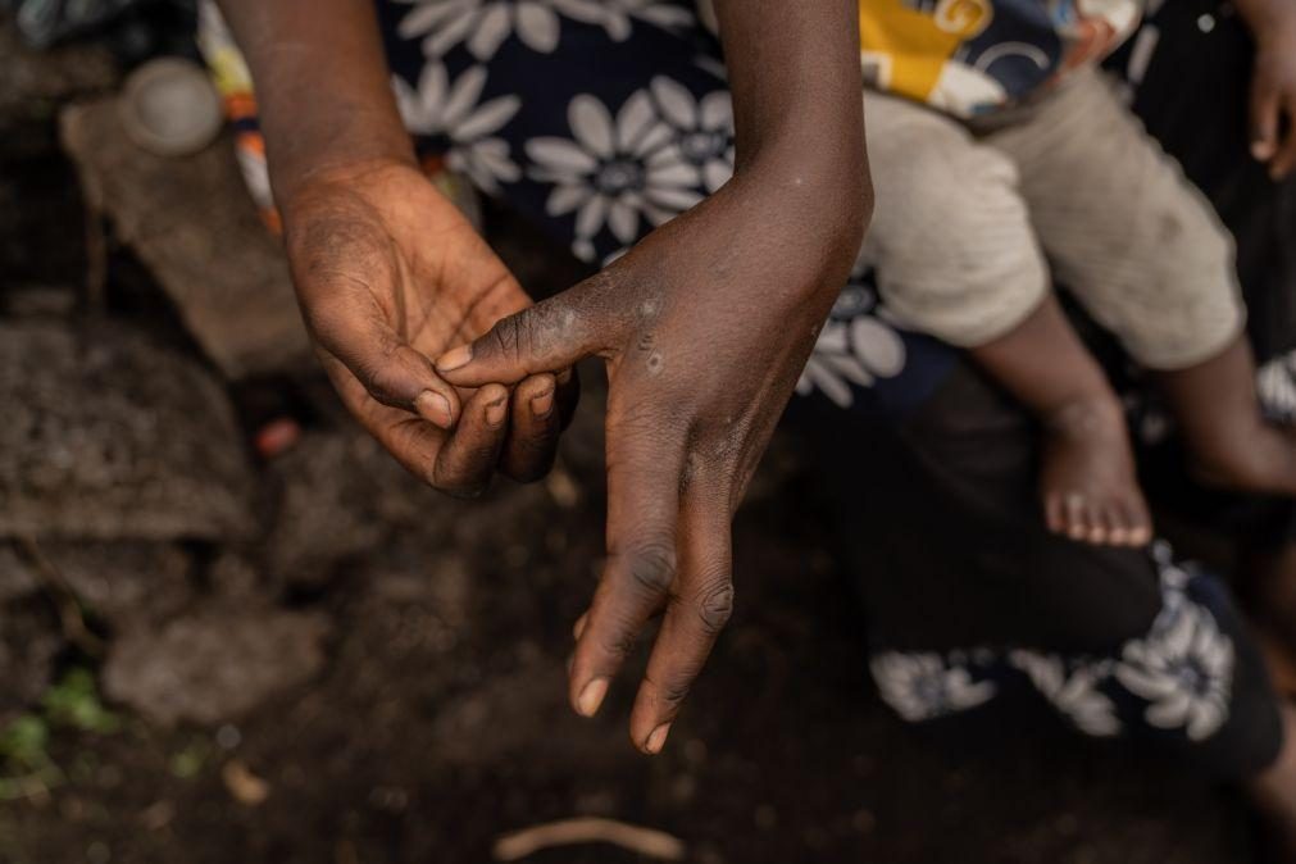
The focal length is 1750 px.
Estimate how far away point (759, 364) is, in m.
0.780
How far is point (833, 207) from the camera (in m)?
0.791
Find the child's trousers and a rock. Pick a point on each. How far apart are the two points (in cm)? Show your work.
Child's trousers: at (1046, 224), depth ≈ 104.8 cm
Rock: at (195, 240), depth ≈ 118.7 cm
Offset across the image ≈ 54.6 cm
Depth offset = 118.7 - 104.8 = 13.9 cm
Straight-line distance = √(offset across the image² + depth offset²) = √(54.6² + 13.9²) = 56.3 cm
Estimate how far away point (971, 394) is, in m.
0.991
